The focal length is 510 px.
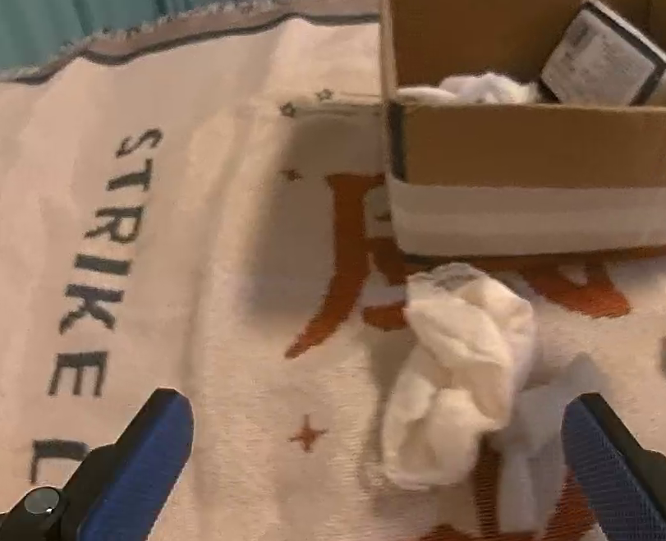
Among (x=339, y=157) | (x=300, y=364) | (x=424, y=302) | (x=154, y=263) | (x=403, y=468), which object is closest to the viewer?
(x=403, y=468)

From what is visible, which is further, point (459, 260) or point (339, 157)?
point (339, 157)

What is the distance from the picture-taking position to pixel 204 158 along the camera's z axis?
1.157 ft

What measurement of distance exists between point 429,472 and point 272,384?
9.1 cm

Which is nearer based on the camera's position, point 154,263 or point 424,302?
point 424,302

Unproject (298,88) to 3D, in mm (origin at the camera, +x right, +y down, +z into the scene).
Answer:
(-30, -148, 395)

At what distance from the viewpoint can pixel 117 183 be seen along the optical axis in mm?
358

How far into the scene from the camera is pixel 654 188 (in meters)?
0.208

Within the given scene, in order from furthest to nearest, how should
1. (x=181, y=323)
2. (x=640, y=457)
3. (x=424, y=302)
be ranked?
(x=181, y=323) → (x=424, y=302) → (x=640, y=457)

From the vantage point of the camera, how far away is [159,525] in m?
0.210

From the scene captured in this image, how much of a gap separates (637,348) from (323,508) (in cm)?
17.3

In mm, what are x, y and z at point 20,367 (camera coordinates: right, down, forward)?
(-201, 62, 276)

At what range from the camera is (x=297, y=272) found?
28.9 centimetres

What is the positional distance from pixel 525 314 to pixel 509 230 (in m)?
0.044

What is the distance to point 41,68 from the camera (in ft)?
1.657

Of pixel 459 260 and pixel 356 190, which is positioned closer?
pixel 459 260

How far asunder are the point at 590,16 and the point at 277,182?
25.2 centimetres

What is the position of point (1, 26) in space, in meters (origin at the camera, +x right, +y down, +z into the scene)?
(-0.793, -0.559, 0.900)

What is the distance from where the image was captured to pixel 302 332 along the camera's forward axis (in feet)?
0.870

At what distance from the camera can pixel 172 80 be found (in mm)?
432

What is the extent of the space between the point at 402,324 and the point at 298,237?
87mm

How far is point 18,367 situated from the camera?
27.6cm

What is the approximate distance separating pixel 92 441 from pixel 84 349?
6.2 cm
